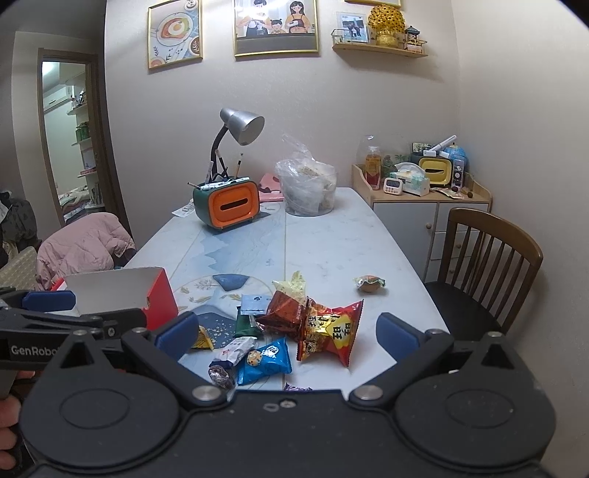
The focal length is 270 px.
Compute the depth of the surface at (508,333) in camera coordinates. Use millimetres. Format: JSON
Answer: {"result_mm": 808}
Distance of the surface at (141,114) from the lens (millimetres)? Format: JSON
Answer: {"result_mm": 1123}
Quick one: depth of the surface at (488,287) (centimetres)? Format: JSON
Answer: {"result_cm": 85.2}
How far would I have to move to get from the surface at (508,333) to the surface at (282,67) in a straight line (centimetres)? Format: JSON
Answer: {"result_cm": 150.7}
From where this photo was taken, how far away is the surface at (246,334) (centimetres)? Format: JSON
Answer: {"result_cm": 45.3}
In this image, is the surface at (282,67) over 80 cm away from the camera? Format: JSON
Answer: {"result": true}
